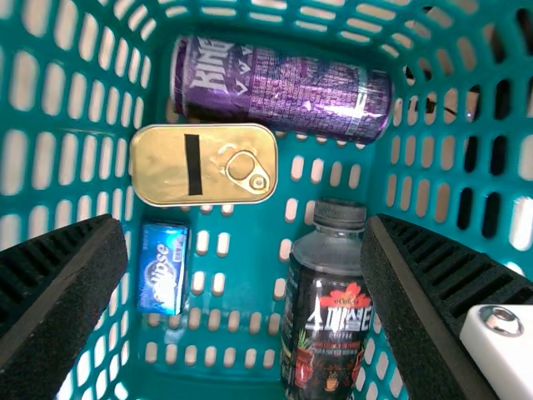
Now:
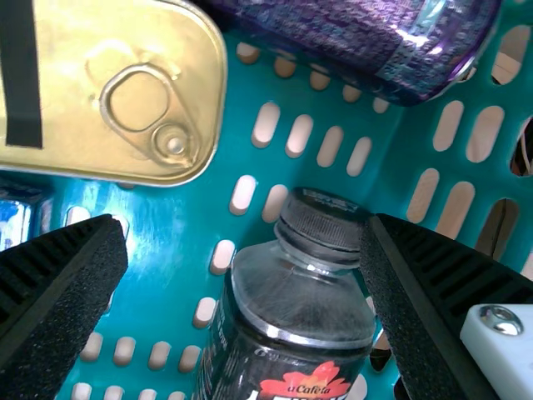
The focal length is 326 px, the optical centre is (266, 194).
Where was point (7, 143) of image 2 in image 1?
[188, 194]
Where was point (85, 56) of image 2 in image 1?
[218, 151]
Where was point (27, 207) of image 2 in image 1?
[185, 230]
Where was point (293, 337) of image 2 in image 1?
[332, 270]
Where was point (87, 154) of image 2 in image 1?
[221, 193]
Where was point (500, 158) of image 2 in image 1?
[418, 160]
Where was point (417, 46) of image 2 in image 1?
[359, 119]
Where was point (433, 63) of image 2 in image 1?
[369, 124]
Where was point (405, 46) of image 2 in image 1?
[354, 120]
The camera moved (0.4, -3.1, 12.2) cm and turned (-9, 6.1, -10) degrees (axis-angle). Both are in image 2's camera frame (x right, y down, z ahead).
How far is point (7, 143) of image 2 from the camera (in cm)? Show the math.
Match in image 1: (188, 194)
Lens distortion: small
Without the rotation = (188, 194) rotated by (9, -6.1, 10) degrees = (155, 124)
Parallax in x = 155 - 7 = 148 px
Pixels from centre = 155 - 266 = -111 px
Depth = (focal length * move right - pixels from centre * move ahead) / parallax = (326 * 0.4 - (-111) * 12.2) / 148 = (130.4 - (-1354.2)) / 148 = 1484.6 / 148 = 10.0 cm
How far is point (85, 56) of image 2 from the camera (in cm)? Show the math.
Match in image 1: (218, 151)
Lens distortion: small
Without the rotation = (218, 151) rotated by (9, -6.1, 10) degrees = (193, 85)
Parallax in x = 193 - 85 = 108 px
Pixels from centre = 193 - 266 = -73 px
Depth = (focal length * move right - pixels from centre * move ahead) / parallax = (326 * 0.4 - (-73) * 12.2) / 108 = (130.4 - (-890.6)) / 108 = 1021 / 108 = 9.5 cm
